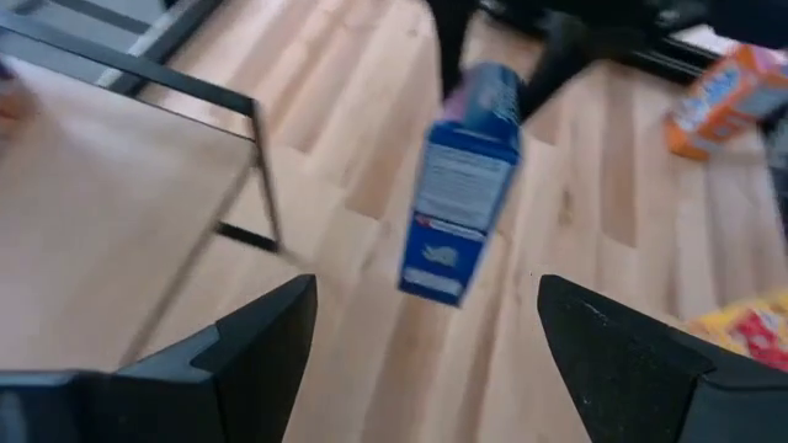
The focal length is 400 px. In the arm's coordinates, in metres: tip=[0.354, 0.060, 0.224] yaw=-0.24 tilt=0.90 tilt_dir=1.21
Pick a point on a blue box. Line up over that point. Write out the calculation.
Blue box: at (472, 147)
Going straight down, the gripper lands at: (366, 404)
Offset right in the picture ≈ 0.026 m
Offset up in the picture ≈ 0.076 m
Picture right, in the arm's axes = (cos(yaw), sin(yaw)) = (cos(-0.24), sin(-0.24)) = (0.971, -0.238)
Picture up, in the arm's axes = (-sin(yaw), cos(yaw)) = (0.238, 0.971)
Move = offset right × picture right + offset up × picture up = 0.026 × (0.971, -0.238) + 0.076 × (0.238, 0.971) = (0.043, 0.068) m
Goal = tip + move = (0.354, 0.060) + (0.043, 0.068) = (0.397, 0.128) m
Distance to move = √(0.043² + 0.068²) = 0.080 m
Lined up already (within 0.02 m)? 0.080 ≥ 0.02, so no
